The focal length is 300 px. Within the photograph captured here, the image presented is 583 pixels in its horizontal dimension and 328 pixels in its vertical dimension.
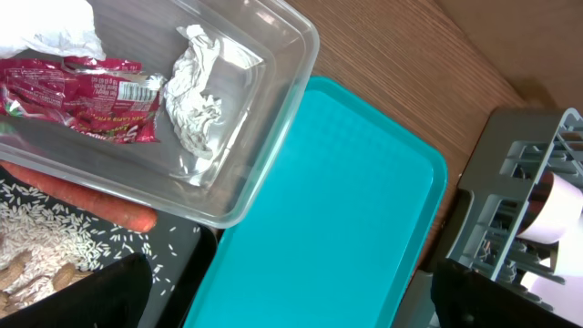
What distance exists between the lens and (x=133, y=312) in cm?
8.6

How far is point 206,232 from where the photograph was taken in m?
0.326

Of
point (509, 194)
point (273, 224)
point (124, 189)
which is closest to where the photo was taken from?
point (124, 189)

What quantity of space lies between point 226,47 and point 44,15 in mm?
151

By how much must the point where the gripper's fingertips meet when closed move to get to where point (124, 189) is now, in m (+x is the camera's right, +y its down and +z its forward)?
(-0.116, -0.017, 0.110)

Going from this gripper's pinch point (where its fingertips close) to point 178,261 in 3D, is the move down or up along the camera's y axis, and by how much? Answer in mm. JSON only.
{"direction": "down", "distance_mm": 70}

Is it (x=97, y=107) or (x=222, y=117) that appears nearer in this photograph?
(x=97, y=107)

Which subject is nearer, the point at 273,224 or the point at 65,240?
the point at 65,240

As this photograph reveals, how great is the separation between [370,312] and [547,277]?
13.17 inches

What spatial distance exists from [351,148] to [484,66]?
0.990ft

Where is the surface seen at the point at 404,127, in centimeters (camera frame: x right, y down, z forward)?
(16.6, -5.6, 43.7)

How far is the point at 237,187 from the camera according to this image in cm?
26.3

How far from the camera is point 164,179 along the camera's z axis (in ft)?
1.001

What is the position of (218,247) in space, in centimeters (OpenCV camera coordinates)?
(-8.2, 9.1, 32.6)

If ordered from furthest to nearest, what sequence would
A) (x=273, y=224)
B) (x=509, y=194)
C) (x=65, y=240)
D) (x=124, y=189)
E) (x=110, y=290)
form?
(x=509, y=194) > (x=273, y=224) > (x=65, y=240) > (x=124, y=189) > (x=110, y=290)

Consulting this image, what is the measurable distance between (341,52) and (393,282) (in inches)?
13.75

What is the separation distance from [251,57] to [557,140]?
0.481 m

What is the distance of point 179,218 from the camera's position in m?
0.314

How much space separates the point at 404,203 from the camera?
1.473 feet

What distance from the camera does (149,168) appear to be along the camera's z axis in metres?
0.299

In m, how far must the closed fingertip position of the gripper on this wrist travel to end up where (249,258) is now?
0.275

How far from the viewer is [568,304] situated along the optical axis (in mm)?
518

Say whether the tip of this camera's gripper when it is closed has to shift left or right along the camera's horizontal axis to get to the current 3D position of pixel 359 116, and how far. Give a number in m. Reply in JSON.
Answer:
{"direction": "right", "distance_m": 0.091}

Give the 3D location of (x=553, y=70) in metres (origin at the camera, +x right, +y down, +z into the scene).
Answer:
(0.406, -0.147, 0.456)

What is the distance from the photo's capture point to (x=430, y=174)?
1.524 feet

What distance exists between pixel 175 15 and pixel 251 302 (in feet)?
1.088

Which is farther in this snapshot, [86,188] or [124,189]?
[86,188]
